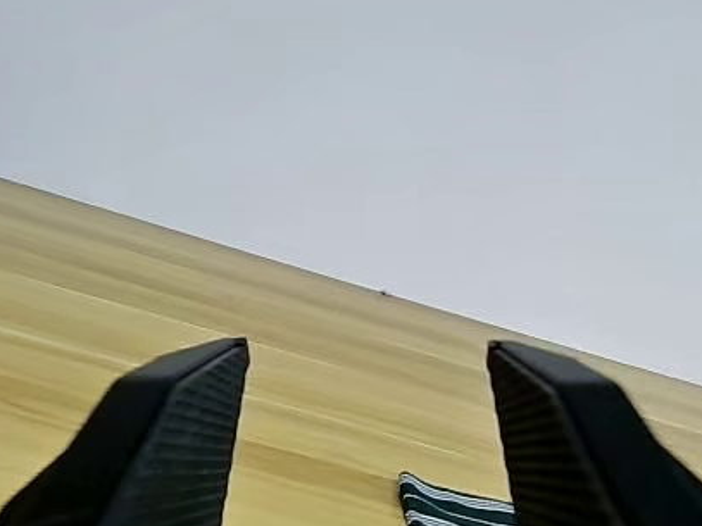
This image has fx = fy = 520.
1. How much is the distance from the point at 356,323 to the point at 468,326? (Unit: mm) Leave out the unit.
242
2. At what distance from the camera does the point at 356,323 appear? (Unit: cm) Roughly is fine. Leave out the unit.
72
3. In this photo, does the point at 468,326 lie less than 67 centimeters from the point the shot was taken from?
No
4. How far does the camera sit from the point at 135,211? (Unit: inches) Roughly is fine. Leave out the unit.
34
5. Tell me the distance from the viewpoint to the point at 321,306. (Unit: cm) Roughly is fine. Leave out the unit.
73
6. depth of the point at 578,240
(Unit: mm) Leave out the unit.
863
